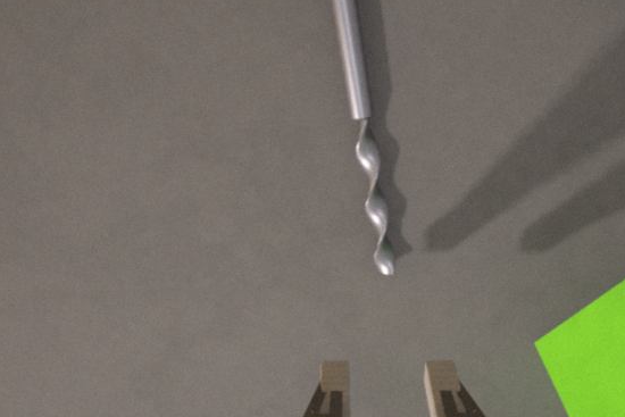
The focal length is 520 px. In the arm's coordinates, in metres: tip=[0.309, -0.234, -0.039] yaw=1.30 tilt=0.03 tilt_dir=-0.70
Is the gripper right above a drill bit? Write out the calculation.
Drill bit: at (358, 97)
Where the gripper would land: (383, 310)
Error right in the picture ≈ -0.009 m
Error up in the picture ≈ 0.072 m
Picture right, in the arm's axes = (cos(yaw), sin(yaw)) = (cos(1.30), sin(1.30)) = (0.267, 0.964)
Picture up, in the arm's axes = (-sin(yaw), cos(yaw)) = (-0.964, 0.267)
Move = error right · picture right + error up · picture up = -0.009 · (0.267, 0.964) + 0.072 · (-0.964, 0.267) = (-0.072, 0.011) m
Target = tip + move = (0.309, -0.234) + (-0.072, 0.011) = (0.237, -0.223) m
Length of the move = √((-0.072)² + 0.011²) = 0.073 m
Lined up (within 0.02 m)? 0.073 ≥ 0.02, so no
